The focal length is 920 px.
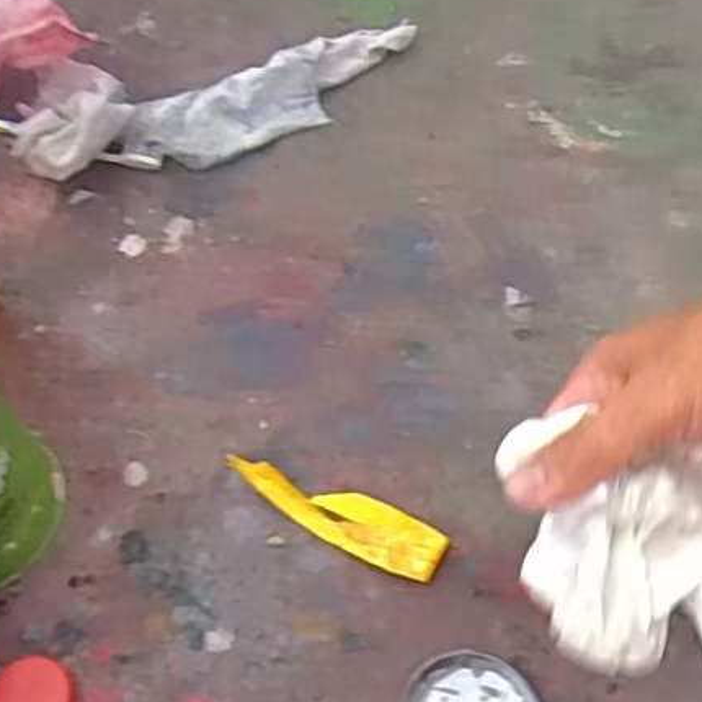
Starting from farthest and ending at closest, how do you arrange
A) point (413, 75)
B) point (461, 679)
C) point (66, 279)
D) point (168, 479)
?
1. point (413, 75)
2. point (66, 279)
3. point (168, 479)
4. point (461, 679)

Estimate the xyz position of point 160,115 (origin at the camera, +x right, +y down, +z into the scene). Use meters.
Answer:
(-0.147, -0.182, 0.711)

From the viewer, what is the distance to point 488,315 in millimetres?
623

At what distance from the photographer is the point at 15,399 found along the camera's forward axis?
63.3 centimetres

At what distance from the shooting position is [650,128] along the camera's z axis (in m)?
0.686

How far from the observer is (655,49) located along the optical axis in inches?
28.62

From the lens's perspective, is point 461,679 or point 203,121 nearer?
point 461,679

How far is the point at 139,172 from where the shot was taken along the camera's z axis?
711 millimetres

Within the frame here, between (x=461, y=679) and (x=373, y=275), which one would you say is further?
(x=373, y=275)

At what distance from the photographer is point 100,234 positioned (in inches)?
27.15

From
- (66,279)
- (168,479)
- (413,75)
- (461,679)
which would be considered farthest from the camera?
(413,75)

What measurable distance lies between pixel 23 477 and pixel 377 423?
0.708ft

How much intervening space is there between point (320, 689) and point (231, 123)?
1.380 feet

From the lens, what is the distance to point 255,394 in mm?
618

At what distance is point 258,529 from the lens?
1.865 ft

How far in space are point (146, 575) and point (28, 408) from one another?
150mm

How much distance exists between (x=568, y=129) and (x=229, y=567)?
15.80 inches

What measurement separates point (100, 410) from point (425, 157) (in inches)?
11.85

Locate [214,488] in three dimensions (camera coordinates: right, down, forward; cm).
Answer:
(-8.6, 8.7, 58.6)

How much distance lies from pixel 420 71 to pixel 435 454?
0.331m

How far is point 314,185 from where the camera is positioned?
0.692 m

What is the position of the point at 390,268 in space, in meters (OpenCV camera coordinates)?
(0.028, -0.058, 0.650)
